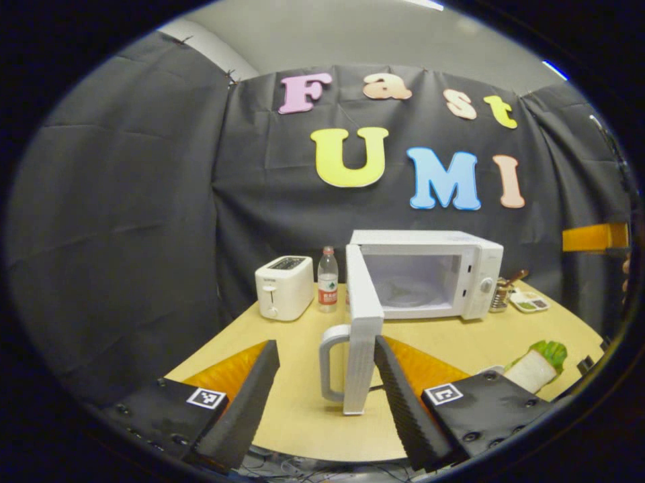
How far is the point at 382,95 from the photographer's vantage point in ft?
2.70

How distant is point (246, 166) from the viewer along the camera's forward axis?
2.990ft

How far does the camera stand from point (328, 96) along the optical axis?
0.86 meters

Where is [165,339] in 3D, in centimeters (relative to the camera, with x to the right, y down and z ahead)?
(-60.2, 42.0, 57.5)

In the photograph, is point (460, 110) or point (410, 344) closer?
point (410, 344)

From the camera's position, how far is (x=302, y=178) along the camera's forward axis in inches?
35.00

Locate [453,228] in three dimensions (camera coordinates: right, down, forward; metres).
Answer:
(0.589, -0.069, 0.835)

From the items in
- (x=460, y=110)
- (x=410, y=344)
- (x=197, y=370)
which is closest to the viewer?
(x=197, y=370)

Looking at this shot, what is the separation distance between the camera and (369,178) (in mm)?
862

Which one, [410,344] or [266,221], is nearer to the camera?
[410,344]

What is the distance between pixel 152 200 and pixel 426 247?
0.91 metres

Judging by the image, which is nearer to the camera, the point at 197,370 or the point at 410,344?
the point at 197,370

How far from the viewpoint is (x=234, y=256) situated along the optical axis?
3.188 feet

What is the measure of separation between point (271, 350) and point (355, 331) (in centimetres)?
7.1

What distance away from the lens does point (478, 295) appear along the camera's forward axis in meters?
0.48

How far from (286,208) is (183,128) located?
662mm

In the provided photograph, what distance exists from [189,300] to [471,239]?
1069 mm

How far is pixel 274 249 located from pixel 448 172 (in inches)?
35.43

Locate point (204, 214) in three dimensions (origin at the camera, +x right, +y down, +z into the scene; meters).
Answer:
(-0.533, -0.142, 0.863)

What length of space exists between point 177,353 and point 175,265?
414 millimetres

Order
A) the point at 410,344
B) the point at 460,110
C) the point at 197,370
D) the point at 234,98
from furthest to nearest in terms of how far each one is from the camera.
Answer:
1. the point at 234,98
2. the point at 460,110
3. the point at 410,344
4. the point at 197,370

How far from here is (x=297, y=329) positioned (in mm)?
568

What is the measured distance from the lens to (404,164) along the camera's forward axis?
84.0 cm
